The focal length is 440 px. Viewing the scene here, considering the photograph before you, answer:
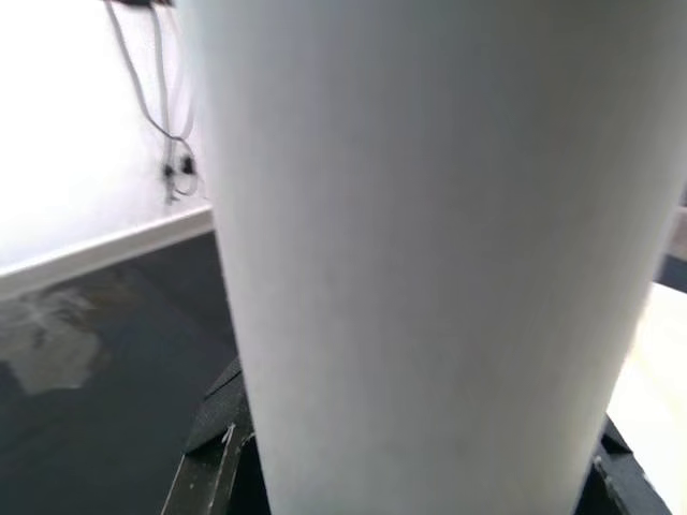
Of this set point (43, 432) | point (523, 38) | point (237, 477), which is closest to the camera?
point (523, 38)

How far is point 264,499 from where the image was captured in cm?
6.5

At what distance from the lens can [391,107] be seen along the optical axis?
41 mm

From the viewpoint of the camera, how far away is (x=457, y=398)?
0.052 m

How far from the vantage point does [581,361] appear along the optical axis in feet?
0.168

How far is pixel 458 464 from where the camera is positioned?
5.6cm

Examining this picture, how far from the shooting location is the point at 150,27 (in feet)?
2.214

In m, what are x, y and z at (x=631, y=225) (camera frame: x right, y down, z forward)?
(0.030, -0.003, 0.046)

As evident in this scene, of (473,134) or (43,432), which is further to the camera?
(43,432)

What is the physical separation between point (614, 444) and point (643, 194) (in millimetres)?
41

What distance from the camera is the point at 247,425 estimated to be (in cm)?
6.7

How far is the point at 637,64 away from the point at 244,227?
0.043 meters

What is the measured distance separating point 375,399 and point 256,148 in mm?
33

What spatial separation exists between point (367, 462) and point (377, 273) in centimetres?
2.8

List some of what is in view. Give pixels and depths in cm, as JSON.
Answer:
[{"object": "leg", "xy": [430, 259], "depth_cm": 4.5}]

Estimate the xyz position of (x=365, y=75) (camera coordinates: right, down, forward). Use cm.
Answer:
(0.2, -1.7, 4.0)

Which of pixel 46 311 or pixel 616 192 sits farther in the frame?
pixel 46 311

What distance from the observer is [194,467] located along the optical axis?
0.204 ft
